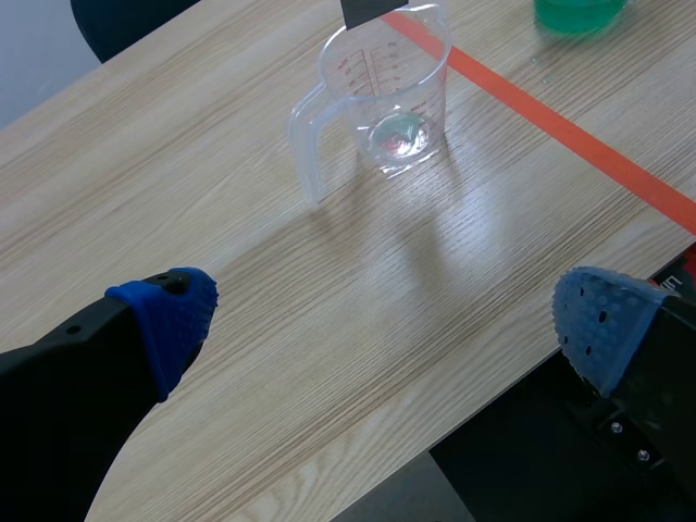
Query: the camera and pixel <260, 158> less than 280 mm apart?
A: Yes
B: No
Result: B
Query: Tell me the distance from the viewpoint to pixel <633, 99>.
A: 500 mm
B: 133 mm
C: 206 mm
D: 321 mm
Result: D
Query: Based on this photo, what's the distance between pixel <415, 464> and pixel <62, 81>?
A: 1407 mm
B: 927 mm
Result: B
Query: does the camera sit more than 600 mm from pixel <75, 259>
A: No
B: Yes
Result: A
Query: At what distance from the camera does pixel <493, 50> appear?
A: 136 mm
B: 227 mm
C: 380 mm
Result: C
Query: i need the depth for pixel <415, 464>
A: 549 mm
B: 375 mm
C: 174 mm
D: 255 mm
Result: D
